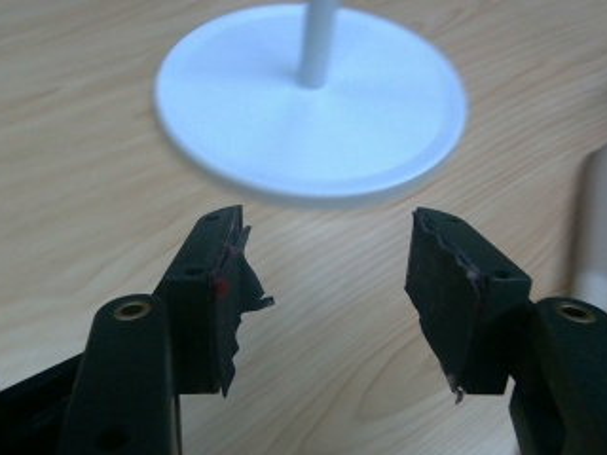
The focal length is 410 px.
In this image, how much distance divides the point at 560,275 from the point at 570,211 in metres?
0.049

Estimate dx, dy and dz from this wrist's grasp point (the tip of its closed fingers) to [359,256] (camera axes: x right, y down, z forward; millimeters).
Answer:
(23, 9, 105)

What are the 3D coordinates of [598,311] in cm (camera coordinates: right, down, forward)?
(5.0, 1.4, 7.0)

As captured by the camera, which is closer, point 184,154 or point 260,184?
point 260,184

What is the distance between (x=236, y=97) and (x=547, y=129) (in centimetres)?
21.4

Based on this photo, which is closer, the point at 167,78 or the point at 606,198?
the point at 606,198

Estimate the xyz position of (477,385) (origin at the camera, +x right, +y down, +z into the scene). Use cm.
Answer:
(3.3, 3.1, 8.0)

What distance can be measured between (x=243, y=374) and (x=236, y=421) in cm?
1.9

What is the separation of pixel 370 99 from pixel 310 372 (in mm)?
183

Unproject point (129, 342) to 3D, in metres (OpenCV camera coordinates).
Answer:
(-0.027, 0.018, 0.062)

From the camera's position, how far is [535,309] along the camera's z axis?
7.1 cm

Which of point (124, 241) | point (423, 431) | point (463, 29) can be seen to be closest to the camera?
point (423, 431)

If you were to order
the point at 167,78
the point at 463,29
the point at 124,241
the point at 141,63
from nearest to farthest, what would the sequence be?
the point at 124,241, the point at 167,78, the point at 141,63, the point at 463,29

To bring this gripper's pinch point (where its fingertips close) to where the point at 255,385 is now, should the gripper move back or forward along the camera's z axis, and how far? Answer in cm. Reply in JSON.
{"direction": "forward", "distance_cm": 6.4}

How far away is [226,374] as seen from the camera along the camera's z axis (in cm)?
8.2

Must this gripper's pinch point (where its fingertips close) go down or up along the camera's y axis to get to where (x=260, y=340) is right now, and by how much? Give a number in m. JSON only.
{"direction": "down", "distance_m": 0.045}

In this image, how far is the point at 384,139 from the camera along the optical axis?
10.08 inches

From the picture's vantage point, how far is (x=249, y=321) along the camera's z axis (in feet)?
0.633

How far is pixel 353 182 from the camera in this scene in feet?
0.766

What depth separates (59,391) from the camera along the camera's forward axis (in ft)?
0.215

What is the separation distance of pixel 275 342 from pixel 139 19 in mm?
292

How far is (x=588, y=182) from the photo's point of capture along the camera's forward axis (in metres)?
0.246

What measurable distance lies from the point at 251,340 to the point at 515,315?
13.4 centimetres

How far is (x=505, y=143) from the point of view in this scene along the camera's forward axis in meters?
0.276

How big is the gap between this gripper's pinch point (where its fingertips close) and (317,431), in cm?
9.5

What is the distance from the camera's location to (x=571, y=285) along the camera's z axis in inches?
8.26
